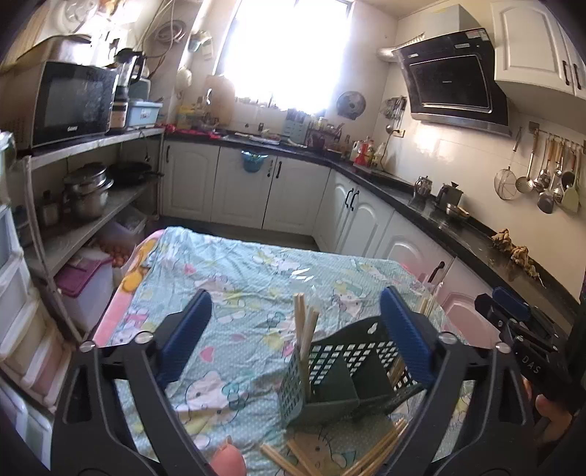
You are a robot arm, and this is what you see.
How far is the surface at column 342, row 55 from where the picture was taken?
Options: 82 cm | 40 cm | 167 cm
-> 167 cm
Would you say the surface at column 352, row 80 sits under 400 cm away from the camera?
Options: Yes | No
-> Yes
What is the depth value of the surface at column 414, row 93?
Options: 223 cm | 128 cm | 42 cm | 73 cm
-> 128 cm
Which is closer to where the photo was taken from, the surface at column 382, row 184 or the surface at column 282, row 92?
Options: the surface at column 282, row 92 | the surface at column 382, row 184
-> the surface at column 382, row 184
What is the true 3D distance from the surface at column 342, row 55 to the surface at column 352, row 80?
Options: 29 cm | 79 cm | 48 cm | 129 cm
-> 29 cm
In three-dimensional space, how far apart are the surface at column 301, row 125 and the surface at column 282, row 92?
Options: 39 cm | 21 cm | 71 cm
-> 39 cm
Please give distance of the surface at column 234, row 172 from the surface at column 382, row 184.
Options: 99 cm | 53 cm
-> 99 cm
